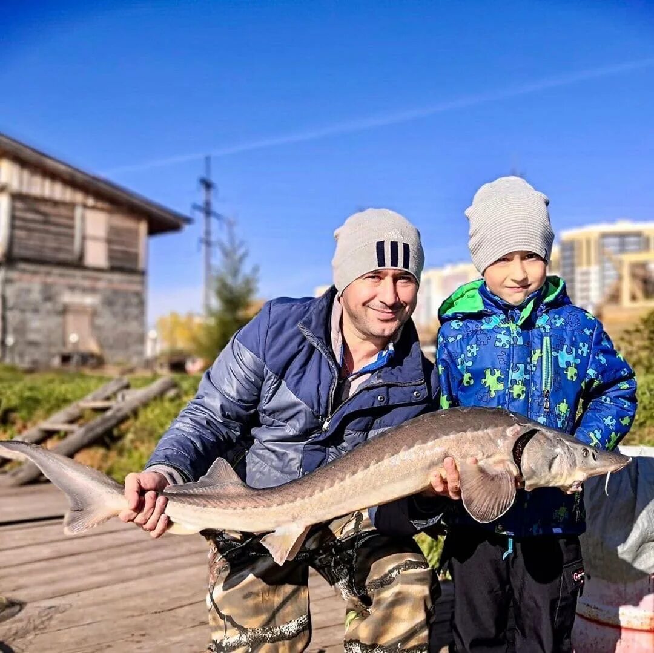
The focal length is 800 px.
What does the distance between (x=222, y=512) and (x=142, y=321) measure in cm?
2358

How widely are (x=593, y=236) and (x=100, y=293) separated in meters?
56.0

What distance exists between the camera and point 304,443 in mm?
3123

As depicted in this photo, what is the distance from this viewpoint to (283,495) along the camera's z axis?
2.73 metres

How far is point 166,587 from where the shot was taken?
186 inches

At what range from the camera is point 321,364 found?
124 inches

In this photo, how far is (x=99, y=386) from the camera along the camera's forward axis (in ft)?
37.0

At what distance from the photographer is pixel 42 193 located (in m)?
23.3

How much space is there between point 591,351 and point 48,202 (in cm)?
2284

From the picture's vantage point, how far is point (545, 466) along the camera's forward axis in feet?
8.45

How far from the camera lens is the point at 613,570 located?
314 cm

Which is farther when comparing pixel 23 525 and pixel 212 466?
pixel 23 525

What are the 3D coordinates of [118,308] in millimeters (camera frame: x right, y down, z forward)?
(-6494, -567, 24906)

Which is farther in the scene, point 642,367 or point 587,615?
point 642,367

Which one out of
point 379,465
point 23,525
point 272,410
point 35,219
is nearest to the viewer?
point 379,465

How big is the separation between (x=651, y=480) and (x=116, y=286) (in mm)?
23078

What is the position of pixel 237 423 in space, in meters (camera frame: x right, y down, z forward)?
(-0.36, 0.39, 3.23)

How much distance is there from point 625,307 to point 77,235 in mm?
16838

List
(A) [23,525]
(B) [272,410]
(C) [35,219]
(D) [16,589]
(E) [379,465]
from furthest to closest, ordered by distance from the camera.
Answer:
(C) [35,219] → (A) [23,525] → (D) [16,589] → (B) [272,410] → (E) [379,465]

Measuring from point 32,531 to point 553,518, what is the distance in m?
4.62

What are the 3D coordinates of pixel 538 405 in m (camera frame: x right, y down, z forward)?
(0.78, 0.29, 2.95)

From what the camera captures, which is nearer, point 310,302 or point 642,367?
point 310,302

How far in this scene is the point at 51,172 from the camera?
23.5 metres
